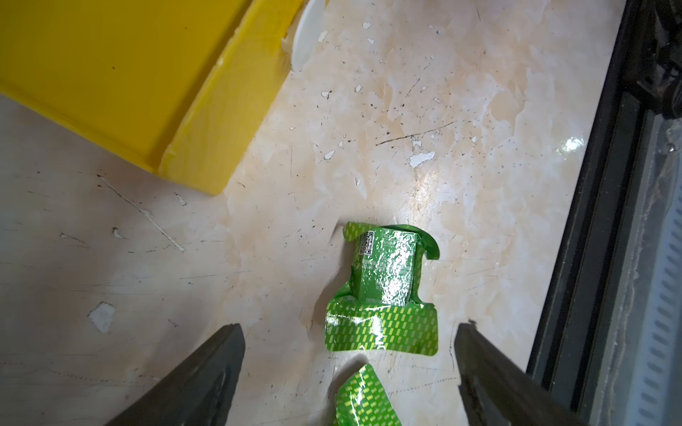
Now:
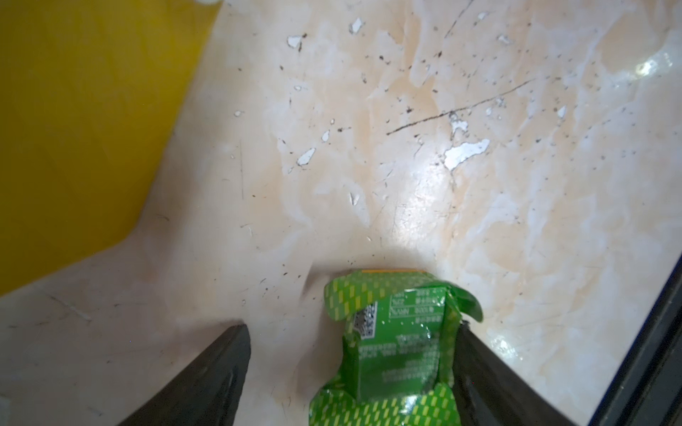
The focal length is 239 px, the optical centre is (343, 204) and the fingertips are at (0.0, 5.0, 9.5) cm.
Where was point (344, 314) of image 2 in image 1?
[355, 237]
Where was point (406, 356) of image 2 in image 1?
[391, 274]
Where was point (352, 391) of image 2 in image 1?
[356, 295]
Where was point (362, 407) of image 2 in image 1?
[362, 305]
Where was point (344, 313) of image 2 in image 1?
[354, 236]
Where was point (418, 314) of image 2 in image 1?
[399, 246]
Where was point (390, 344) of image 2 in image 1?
[382, 263]
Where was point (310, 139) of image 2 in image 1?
[332, 145]
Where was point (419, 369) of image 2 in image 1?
[399, 286]
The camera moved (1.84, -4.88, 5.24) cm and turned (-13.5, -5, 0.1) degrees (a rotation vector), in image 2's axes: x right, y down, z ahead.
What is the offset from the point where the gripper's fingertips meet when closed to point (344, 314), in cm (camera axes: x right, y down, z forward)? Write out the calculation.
In image 1: (355, 237)
Lens distortion: small
Corrected for the turn = (355, 237) rotated by (13.5, 5, -0.1) degrees = (376, 180)
Disparity in y = 180 − 314 = -134 px
Pixels from centre = 180 − 204 = -24 px
Depth = (focal length × move down − pixels from centre × move ahead) / disparity = (239 × (-4.88) − (-24) × 5.24) / (-134) = (-1166.32 − (-125.76)) / (-134) = -1040.56 / (-134) = 7.8 cm
Right of the camera ≈ 0.0 cm
Down from the camera ≈ 3.4 cm
Offset = (right, down, depth) − fingertips = (0.0, 3.4, 7.8) − (0.0, 5.0, 9.5) = (0.0, -1.6, -1.7) cm
If I closed now, would that point be between the fingertips? no
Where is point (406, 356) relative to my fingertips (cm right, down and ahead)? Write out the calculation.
In image 1: (391, 274)
Lens distortion: small
Corrected for the turn = (391, 274) rotated by (13.5, 5, -0.1) degrees = (411, 216)
Disparity in y = 216 − 356 = -140 px
Pixels from centre = 216 − 204 = 12 px
Depth = (focal length × move down − pixels from centre × move ahead) / disparity = (239 × (-4.88) − 12 × 5.24) / (-140) = (-1166.32 − 62.88) / (-140) = -1229.2 / (-140) = 8.8 cm
Right of the camera ≈ 2.3 cm
Down from the camera ≈ 5.3 cm
Offset = (right, down, depth) − fingertips = (2.3, 5.3, 8.8) − (0.0, 5.0, 9.5) = (2.3, 0.3, -0.7) cm
If I closed now, would that point be between the fingertips? maybe
